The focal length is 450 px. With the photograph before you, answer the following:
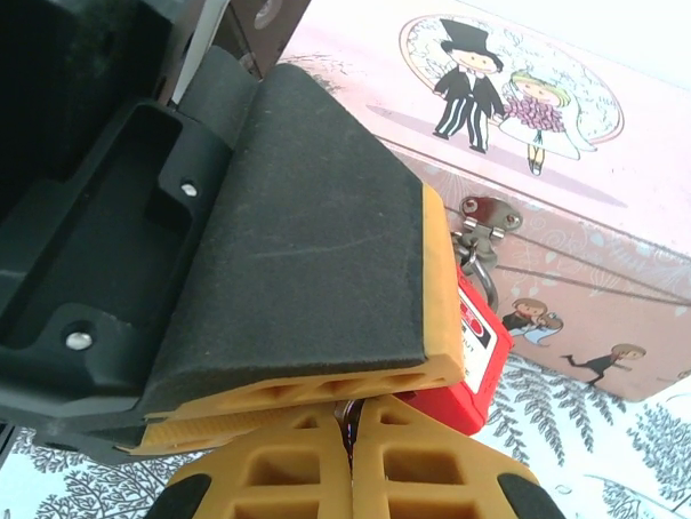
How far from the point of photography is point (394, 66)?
0.659 ft

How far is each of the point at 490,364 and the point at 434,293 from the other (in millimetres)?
55

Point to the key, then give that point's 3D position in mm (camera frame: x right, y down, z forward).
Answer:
[347, 420], at (0, 29, 82)

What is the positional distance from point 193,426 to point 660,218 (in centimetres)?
18.0

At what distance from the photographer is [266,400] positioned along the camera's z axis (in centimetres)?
6.7

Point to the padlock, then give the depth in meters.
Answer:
[481, 356], 0.115 meters

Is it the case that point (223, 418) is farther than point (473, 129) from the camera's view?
No

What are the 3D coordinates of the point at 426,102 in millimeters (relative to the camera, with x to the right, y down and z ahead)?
(34, -65, 187)

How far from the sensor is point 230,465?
6.7 centimetres

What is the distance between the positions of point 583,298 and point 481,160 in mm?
72

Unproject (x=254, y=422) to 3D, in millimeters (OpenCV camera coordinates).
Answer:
(-17, 30, 84)

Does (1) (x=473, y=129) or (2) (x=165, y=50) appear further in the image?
(1) (x=473, y=129)

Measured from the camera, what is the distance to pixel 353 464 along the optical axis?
67 millimetres

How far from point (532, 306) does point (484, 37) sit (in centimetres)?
15.3

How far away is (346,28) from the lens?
0.215 m

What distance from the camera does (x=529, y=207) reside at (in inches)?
6.33

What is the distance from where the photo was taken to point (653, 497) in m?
0.188

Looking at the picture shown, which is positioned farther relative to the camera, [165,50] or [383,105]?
[383,105]

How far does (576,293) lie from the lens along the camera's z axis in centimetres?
18.2
